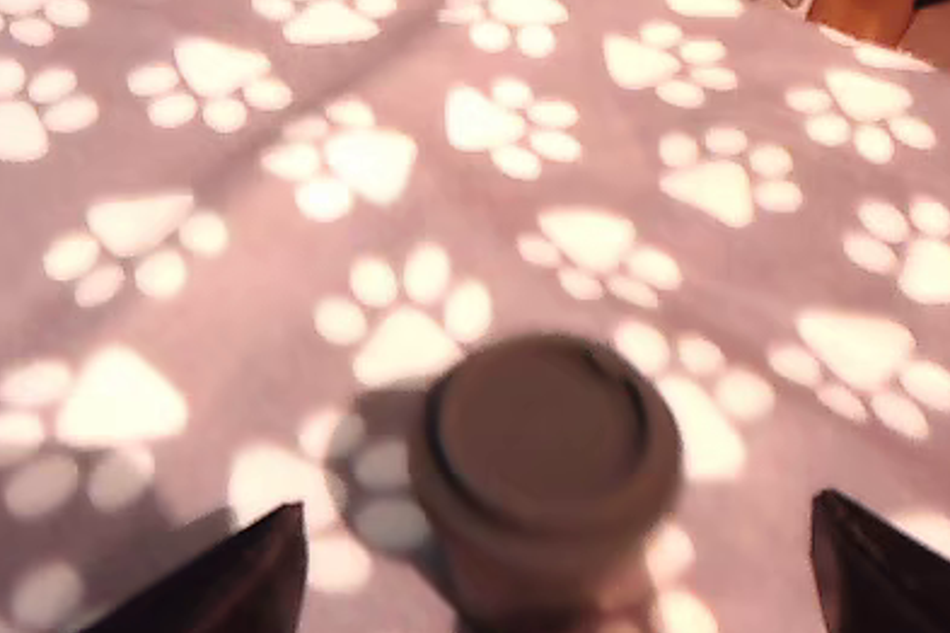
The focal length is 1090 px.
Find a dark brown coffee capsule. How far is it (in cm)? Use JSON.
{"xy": [545, 479], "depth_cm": 13.2}
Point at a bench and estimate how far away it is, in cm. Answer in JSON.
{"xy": [93, 138], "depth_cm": 22.7}
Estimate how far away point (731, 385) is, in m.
0.187
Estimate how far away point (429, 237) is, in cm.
21.4
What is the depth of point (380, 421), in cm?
18.5
